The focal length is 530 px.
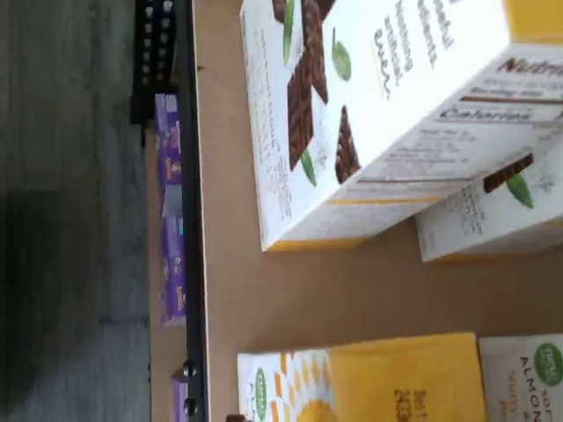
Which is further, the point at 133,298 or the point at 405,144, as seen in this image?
the point at 133,298

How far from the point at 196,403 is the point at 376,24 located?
0.227 metres

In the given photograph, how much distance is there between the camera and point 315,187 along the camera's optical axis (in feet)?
0.636

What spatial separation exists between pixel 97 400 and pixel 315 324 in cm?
74.5

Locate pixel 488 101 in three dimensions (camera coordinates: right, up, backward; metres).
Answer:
(0.045, 0.027, -0.121)

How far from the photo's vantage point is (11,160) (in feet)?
3.132

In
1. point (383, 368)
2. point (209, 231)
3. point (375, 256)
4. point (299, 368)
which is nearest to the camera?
point (383, 368)

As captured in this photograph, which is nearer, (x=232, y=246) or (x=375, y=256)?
(x=232, y=246)

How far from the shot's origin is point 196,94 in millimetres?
298

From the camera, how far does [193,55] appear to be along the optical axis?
30.5cm

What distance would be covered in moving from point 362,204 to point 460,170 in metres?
0.042

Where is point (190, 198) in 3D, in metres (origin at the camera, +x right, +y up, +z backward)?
(-0.058, 0.013, -0.309)

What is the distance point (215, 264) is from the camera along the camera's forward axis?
269 mm

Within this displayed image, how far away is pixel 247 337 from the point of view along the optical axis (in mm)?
264

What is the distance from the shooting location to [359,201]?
0.639ft

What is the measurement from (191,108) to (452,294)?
183 mm

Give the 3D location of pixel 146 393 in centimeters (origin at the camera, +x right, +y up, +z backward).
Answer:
(-24.5, -29.7, -91.7)

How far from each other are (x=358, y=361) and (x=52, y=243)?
2.996 ft

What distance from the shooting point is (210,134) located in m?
0.286

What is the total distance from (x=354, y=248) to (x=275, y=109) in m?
0.095

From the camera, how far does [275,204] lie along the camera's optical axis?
246 millimetres

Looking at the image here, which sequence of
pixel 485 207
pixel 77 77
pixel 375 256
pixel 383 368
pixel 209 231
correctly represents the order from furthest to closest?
pixel 77 77 > pixel 375 256 > pixel 209 231 > pixel 485 207 > pixel 383 368

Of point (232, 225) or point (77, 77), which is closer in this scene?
point (232, 225)
